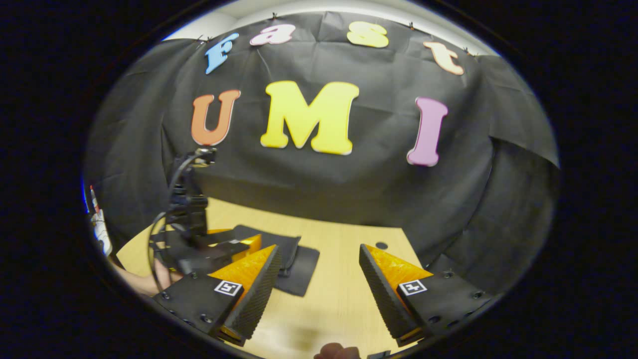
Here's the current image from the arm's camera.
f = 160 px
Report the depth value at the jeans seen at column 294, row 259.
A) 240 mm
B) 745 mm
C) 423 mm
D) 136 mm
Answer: C) 423 mm
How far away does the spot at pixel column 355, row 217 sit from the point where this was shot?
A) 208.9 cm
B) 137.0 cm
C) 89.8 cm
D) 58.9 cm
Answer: D) 58.9 cm
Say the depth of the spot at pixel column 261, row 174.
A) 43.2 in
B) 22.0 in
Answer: B) 22.0 in
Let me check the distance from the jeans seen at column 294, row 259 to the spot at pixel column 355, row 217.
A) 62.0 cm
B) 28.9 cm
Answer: B) 28.9 cm
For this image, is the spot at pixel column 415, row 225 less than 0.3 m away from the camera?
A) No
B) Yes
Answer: A) No
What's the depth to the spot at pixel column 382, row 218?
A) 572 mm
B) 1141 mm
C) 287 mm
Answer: A) 572 mm
